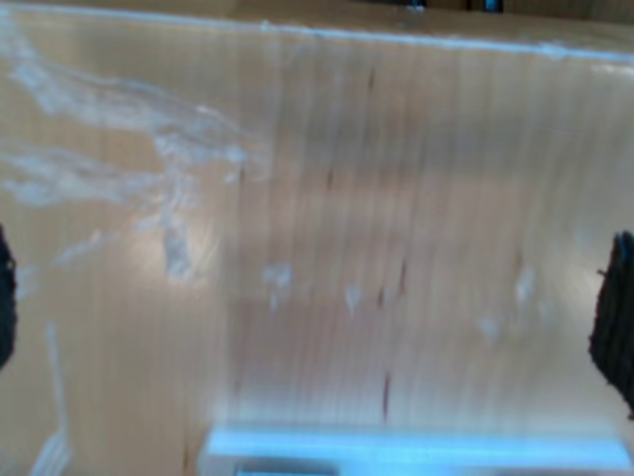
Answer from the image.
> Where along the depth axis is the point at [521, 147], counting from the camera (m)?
around 0.121 meters
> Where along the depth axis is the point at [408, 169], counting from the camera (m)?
around 0.123 meters
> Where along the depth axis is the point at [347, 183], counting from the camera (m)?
around 0.124 meters
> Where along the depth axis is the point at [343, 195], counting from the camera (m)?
around 0.126 meters
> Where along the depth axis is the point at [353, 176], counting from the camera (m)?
around 0.124 meters
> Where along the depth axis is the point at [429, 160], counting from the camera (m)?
around 0.122 meters
